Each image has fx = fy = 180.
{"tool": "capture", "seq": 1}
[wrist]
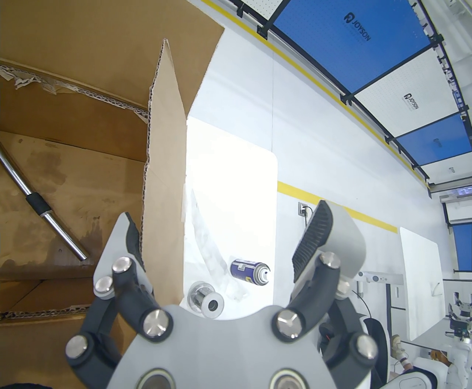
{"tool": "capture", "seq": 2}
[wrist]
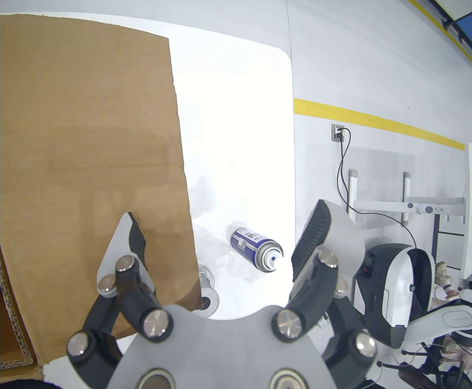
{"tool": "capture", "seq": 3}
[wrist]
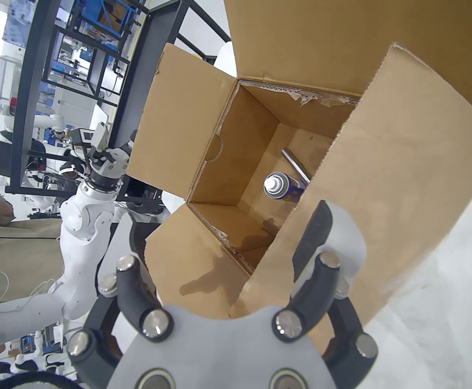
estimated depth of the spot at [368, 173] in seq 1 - 94 in.
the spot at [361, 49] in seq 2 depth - 51 in.
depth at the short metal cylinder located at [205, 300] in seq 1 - 12 in.
